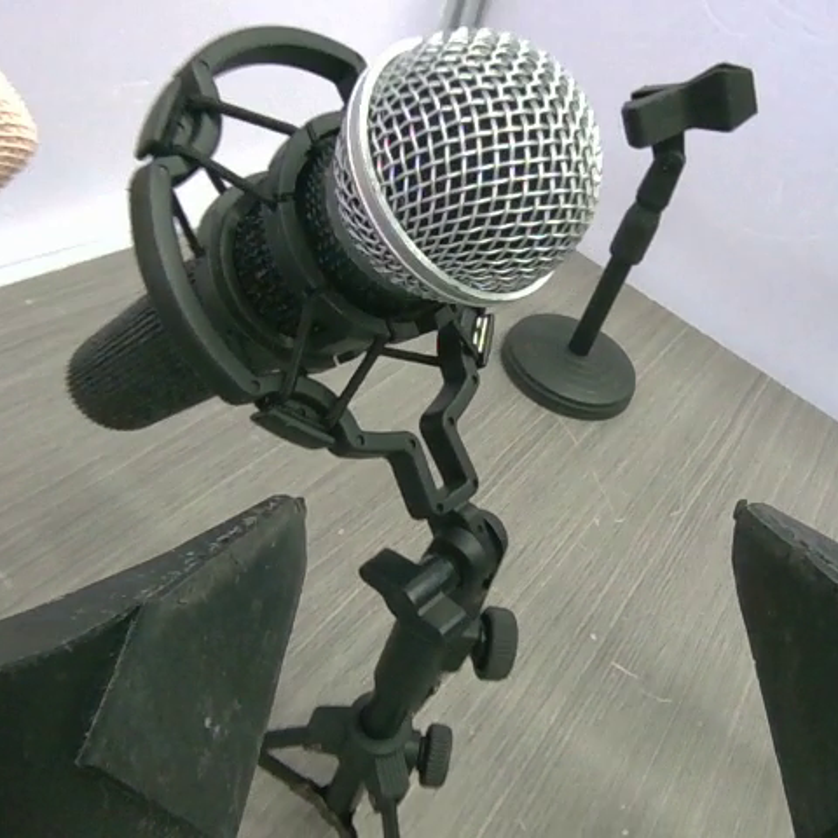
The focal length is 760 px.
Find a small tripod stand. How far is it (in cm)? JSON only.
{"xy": [451, 632], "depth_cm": 19.8}
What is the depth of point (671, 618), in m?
0.452
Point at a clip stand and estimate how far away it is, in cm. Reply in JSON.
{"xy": [570, 367], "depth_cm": 57.1}
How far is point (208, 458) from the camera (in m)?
0.421
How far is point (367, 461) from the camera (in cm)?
45.8
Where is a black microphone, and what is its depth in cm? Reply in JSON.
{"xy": [409, 219], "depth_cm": 13.2}
